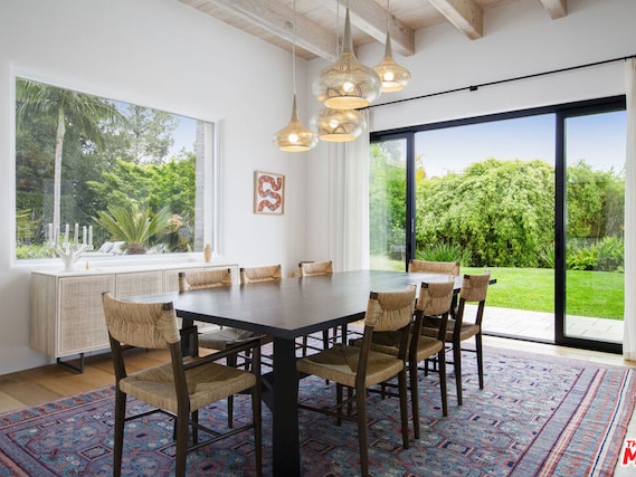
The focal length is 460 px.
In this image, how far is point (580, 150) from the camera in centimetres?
450

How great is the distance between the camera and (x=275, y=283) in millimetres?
3298

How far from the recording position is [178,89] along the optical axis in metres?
4.75

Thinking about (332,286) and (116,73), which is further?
(116,73)

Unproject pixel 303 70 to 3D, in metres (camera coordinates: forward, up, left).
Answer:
(6.36, 2.31, 0.20)

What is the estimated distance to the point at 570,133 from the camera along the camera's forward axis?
4.53 meters

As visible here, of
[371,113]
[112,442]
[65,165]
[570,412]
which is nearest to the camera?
[112,442]

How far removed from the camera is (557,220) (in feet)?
15.0

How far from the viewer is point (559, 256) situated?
458cm

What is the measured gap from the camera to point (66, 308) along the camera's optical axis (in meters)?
3.49

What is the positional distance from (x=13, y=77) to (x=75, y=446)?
2842mm

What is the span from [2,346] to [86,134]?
1901mm

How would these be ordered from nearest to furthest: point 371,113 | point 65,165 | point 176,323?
point 176,323
point 65,165
point 371,113

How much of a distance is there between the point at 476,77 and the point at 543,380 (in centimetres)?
318

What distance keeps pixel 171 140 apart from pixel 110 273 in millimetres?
1751

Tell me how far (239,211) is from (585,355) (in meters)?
3.85

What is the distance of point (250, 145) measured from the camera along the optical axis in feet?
18.4

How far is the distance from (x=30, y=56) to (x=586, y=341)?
5494mm

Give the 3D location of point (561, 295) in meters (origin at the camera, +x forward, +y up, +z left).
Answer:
(4.56, -0.56, -2.40)

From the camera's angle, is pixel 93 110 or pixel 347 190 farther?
pixel 347 190

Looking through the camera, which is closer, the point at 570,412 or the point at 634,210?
the point at 570,412

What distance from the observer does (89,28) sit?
400 centimetres

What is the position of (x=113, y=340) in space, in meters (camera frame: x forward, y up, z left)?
(1.95, -0.43, 0.86)
